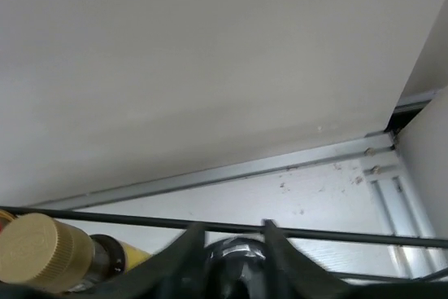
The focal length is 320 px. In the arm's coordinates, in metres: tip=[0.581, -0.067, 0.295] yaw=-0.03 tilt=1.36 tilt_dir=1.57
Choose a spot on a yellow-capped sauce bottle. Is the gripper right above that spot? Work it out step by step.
Yellow-capped sauce bottle: at (42, 252)
Going straight down, the gripper lands at: (236, 232)
Gap right in the picture ≈ -0.068 m
Gap up in the picture ≈ -0.019 m
Picture right, in the arm's axes = (cos(yaw), sin(yaw)) = (cos(-0.03), sin(-0.03)) = (1.000, -0.030)
Picture up, in the arm's axes = (-sin(yaw), cos(yaw)) = (0.030, 1.000)
Move = gap right × picture right + gap up × picture up = -0.068 × (1.000, -0.030) + (-0.019) × (0.030, 1.000) = (-0.069, -0.017) m
Goal = tip + move = (0.581, -0.067) + (-0.069, -0.017) = (0.512, -0.084) m
Distance to move = √((-0.069)² + (-0.017)²) = 0.071 m
Lined up (within 0.02 m)? 0.071 ≥ 0.02, so no
